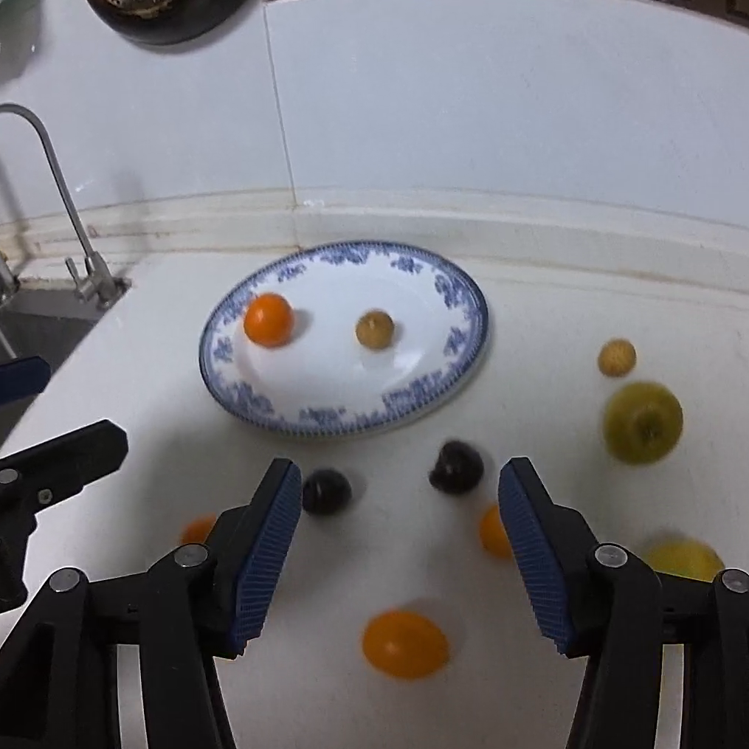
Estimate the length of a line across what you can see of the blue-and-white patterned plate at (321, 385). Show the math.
Physical size ≈ 21.3 cm
Edge pixels: (200, 367), (487, 310)
Size in the image = √((487 - 200)² + (367 - 310)²) = 293 px
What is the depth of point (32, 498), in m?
0.090
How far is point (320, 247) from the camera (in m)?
0.411
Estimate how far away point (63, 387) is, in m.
0.315
